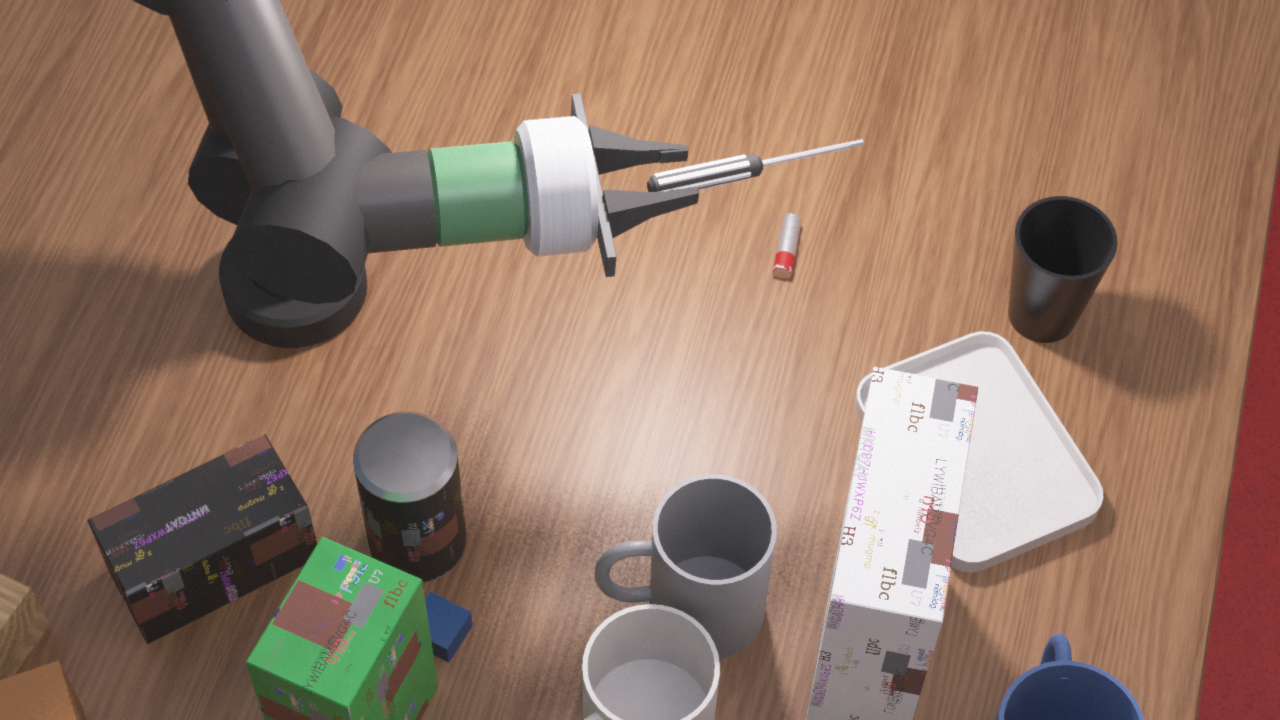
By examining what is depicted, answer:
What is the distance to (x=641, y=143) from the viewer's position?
4.483ft

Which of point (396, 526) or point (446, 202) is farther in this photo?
point (396, 526)

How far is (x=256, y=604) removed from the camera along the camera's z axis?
1.46m

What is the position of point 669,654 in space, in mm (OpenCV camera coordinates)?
(19, 192, 1422)

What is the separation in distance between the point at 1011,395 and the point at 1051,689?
0.27 meters

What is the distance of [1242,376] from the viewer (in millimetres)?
1564

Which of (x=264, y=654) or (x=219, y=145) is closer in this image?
(x=264, y=654)

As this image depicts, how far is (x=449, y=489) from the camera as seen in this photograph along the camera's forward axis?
1.38 meters

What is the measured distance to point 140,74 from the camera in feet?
5.56

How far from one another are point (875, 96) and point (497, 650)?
0.55 meters

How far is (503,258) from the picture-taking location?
1.61 m

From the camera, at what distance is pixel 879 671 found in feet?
4.21

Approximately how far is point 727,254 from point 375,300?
26.0 cm

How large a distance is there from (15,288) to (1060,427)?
2.481 ft

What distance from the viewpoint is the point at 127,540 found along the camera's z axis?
139.8 cm

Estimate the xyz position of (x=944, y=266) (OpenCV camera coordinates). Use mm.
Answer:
(225, -69, 1610)

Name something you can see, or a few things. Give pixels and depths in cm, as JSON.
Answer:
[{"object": "box", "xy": [205, 538], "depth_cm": 139.9}, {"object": "mug", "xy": [1067, 690], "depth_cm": 134.6}]

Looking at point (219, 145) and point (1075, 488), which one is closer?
point (219, 145)
